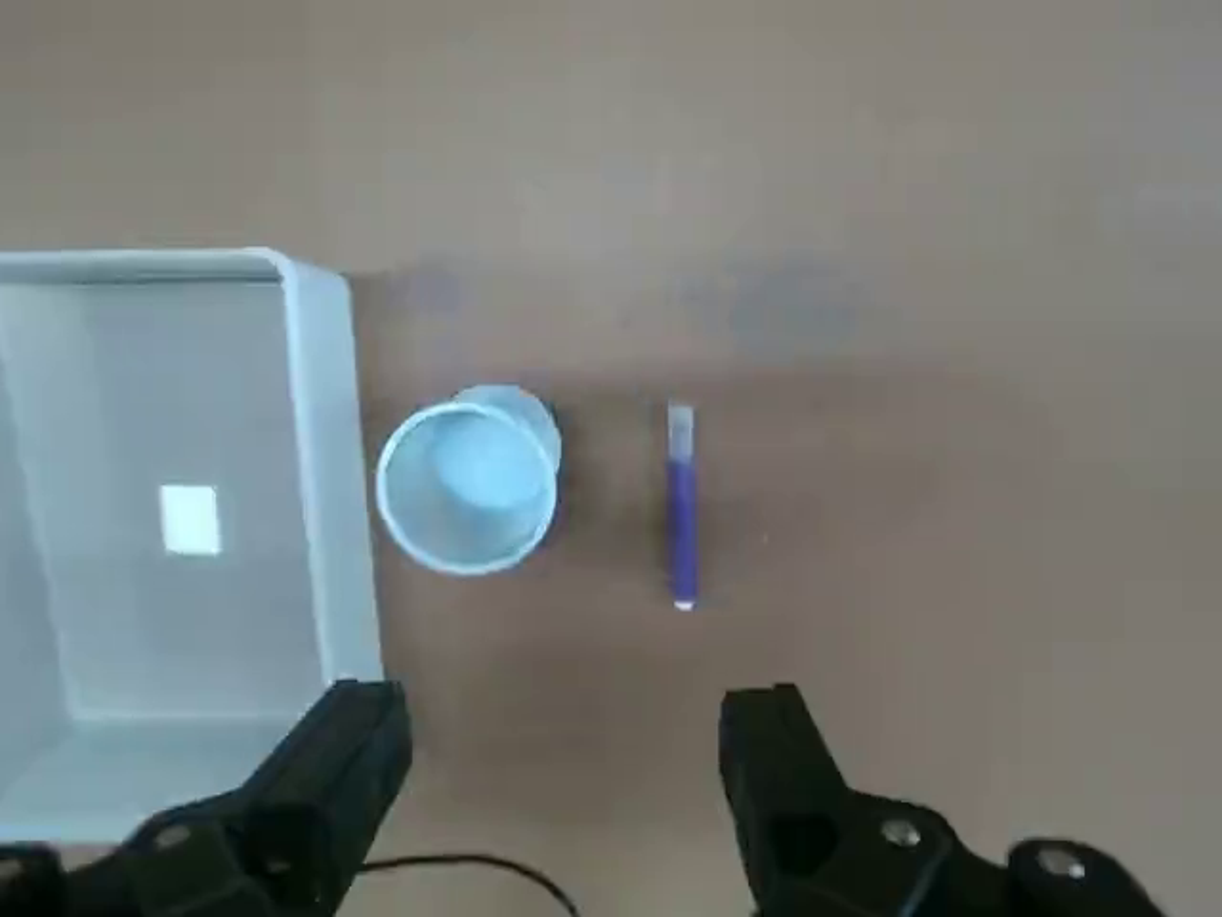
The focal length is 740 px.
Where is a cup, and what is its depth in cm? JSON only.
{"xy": [468, 469], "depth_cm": 46.5}
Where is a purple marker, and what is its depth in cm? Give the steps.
Position in the image: (680, 415)
Endpoints: (682, 404), (682, 610)
Span in pixels = 610 - 404 = 206 px
True span ≈ 13.3 cm
Distance from the camera = focal length * true span / span in pixels = 740 * 13.3 / 206 = 47.8 cm
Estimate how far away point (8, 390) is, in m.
0.453
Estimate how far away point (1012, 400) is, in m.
0.457
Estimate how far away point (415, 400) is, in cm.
45.6
